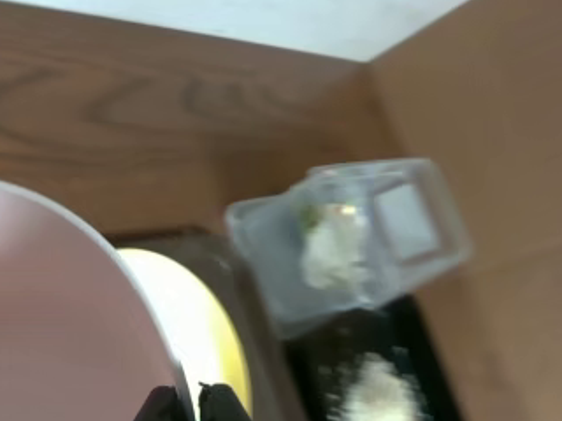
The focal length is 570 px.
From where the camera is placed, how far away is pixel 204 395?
8.8cm

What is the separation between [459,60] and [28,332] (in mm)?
956

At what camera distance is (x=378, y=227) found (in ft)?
2.63

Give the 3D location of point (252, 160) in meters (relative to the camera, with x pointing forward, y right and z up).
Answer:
(0.638, -0.035, 0.055)

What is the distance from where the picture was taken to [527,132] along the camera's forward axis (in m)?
0.94

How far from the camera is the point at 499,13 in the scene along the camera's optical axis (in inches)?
37.03

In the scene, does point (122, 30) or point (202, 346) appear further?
point (122, 30)

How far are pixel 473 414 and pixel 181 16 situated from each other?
655mm

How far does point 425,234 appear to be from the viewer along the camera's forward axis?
30.43 inches

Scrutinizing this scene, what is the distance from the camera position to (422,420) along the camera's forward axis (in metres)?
0.71

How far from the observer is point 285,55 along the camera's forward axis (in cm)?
80.9

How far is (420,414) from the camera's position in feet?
2.32

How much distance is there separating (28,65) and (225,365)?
28.8 cm

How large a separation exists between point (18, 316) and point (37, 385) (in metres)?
0.02

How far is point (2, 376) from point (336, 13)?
0.73 metres

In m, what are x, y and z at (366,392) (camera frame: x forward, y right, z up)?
(0.634, 0.087, -0.195)

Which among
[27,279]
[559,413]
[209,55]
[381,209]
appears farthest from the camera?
[559,413]

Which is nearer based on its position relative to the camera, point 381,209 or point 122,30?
point 122,30

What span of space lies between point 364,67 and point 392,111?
0.09m

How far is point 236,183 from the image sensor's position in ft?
1.96

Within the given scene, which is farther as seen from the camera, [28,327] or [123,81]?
[123,81]

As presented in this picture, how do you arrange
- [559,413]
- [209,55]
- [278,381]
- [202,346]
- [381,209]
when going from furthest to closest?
[559,413] > [381,209] > [209,55] > [278,381] > [202,346]

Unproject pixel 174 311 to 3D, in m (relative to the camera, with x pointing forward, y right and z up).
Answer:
(0.440, -0.084, -0.079)
